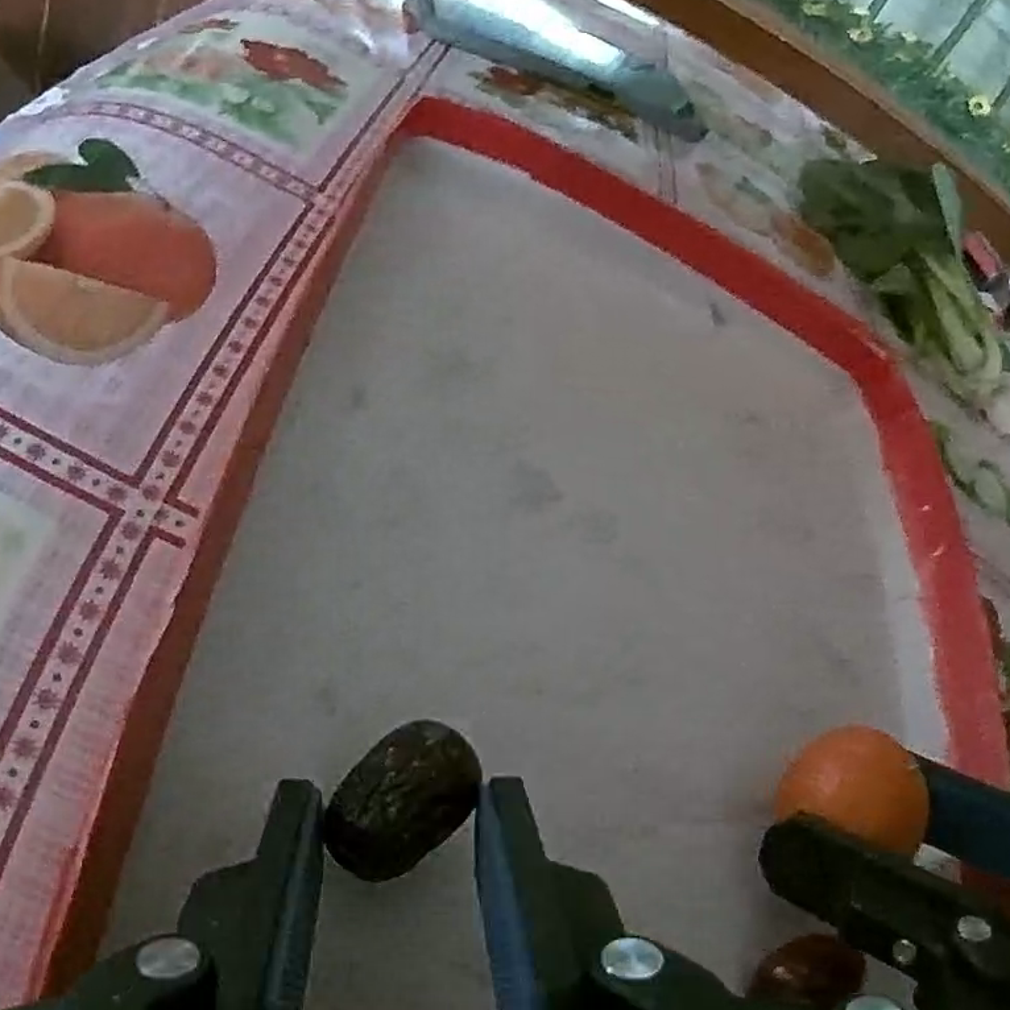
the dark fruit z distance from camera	4.6 inches.
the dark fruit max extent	1.1 inches.
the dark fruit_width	0.7 inches.
